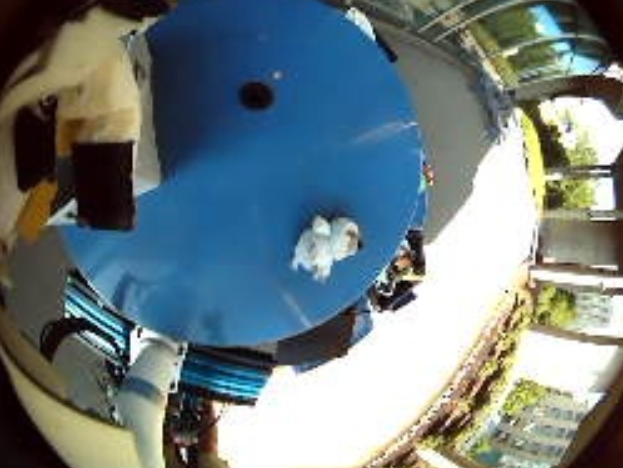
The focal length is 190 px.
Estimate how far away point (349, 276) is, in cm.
45.7
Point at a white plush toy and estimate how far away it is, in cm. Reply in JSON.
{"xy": [326, 241], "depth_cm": 34.8}
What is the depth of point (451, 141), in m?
2.119
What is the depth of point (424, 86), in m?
1.876
